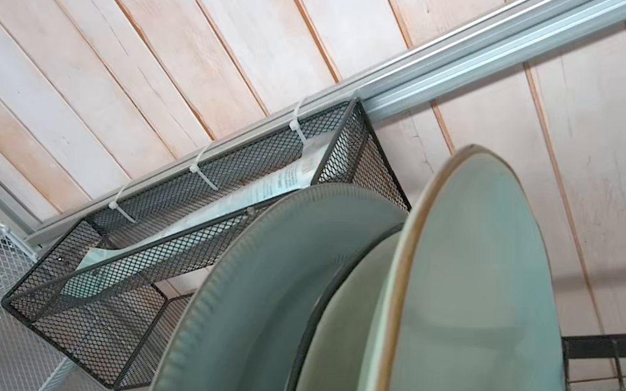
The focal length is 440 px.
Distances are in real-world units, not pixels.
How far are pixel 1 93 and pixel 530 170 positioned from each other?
512 millimetres

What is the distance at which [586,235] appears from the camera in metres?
0.37

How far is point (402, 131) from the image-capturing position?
14.75 inches

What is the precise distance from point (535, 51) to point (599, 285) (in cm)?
24.9

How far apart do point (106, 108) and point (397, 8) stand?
295 mm

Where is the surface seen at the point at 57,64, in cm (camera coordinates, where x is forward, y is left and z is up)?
(43.7, 23.4, 11.3)

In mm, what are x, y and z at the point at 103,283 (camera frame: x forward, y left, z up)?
(367, 165, -67)

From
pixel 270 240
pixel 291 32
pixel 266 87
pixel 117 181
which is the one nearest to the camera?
pixel 270 240

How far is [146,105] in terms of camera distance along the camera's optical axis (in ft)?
1.43

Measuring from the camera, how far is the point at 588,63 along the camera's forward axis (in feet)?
0.99

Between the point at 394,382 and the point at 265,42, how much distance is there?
1.004 ft

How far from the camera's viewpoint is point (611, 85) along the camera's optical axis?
30.4 cm

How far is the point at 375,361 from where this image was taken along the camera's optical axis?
3.18 inches

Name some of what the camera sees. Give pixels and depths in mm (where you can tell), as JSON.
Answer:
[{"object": "flower plate", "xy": [475, 278]}, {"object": "teal plate", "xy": [231, 346], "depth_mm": 128}, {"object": "cream plate", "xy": [332, 340]}]

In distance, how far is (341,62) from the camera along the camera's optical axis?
35.8 cm

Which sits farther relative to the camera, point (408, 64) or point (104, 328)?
point (104, 328)

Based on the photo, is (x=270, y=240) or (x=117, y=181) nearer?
(x=270, y=240)

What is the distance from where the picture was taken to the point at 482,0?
11.93 inches
